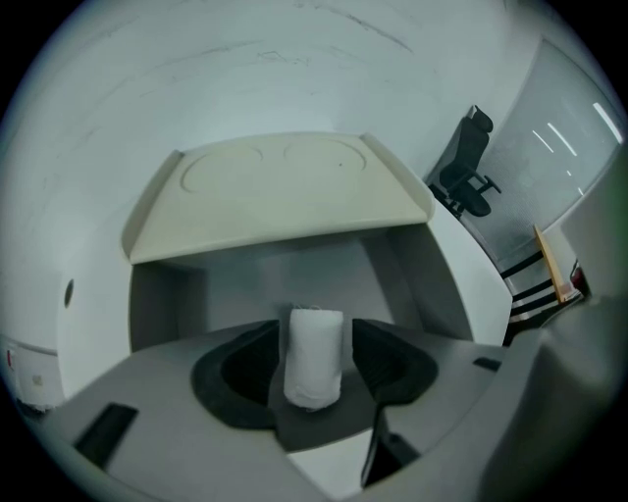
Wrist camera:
1. Depth of the beige box @ (279, 191) from the viewer?
About 9.3cm.
2. From this vantage point, how far off is the small white roll @ (315, 352)?
About 7.6cm.
3. How far away from the viewer does the surface at (337, 299) sit?
About 12.6cm.
4. Give the depth of the surface at (354, 223) relative to the camera.
About 8.8cm.
